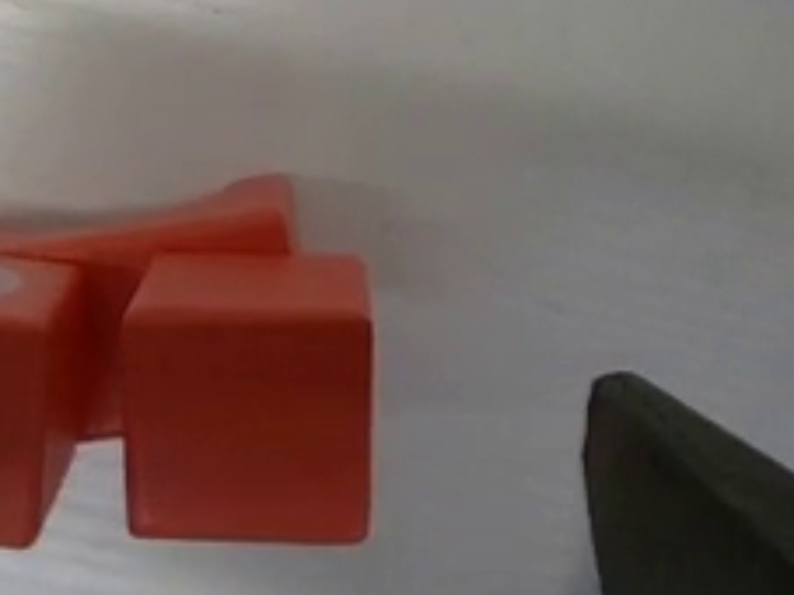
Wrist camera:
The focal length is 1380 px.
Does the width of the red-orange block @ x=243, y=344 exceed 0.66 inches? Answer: Yes.
